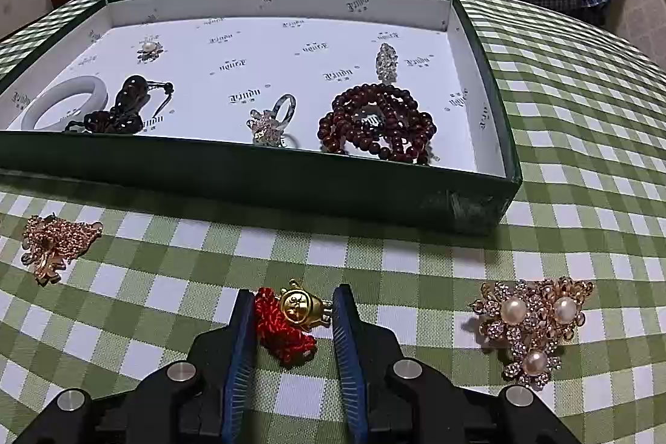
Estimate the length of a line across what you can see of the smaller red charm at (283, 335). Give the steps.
Physical size ≈ 2.6 cm
Endpoints: (254, 302), (305, 361)
Size in pixels = √((305 - 254)² + (361 - 302)²) = 78 px
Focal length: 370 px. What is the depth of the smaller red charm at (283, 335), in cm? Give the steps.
Distance from the camera = focal length × physical size / size in pixels = 370 × 2.6 / 78 = 12.3 cm
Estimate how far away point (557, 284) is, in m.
0.106
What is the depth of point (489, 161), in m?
0.148
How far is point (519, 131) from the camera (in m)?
0.186
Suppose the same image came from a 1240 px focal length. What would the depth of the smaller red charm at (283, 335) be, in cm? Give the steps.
Distance from the camera = focal length × physical size / size in pixels = 1240 × 2.6 / 78 = 41.3 cm
